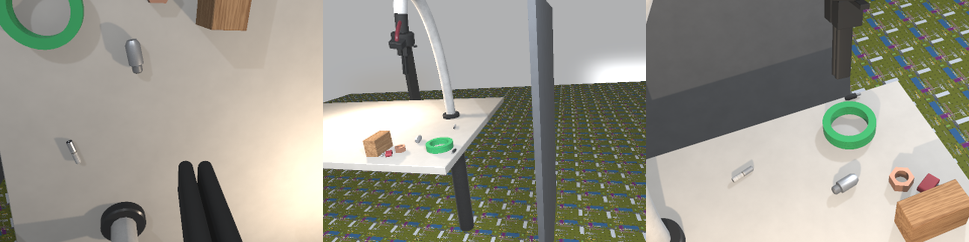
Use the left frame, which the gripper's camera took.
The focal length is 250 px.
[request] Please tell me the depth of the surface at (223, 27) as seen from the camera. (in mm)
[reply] Approximately 324 millimeters
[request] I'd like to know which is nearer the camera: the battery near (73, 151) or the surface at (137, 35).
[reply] The surface at (137, 35)
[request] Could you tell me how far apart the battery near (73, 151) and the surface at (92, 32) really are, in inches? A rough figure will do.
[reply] Approximately 8 inches
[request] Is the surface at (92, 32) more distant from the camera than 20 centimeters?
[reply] Yes
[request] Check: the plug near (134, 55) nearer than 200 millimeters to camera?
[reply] No
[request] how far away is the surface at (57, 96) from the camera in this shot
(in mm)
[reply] Approximately 392 millimeters
